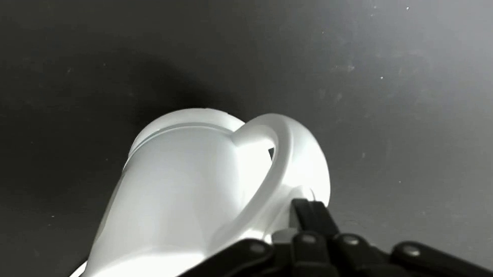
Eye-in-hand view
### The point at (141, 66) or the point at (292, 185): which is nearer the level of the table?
The point at (141, 66).

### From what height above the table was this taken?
0.297 m.

